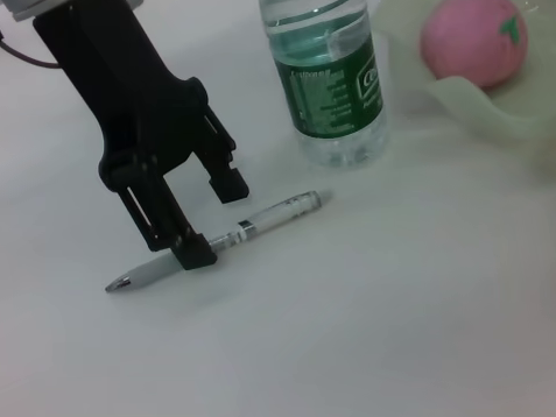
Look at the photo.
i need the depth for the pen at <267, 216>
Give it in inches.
16.9
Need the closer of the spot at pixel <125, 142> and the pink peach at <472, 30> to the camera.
spot at pixel <125, 142>
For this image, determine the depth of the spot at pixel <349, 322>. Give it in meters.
0.370
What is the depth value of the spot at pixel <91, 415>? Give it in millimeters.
368
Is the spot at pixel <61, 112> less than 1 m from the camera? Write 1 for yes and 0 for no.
1
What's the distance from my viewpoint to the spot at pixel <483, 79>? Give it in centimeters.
45.2
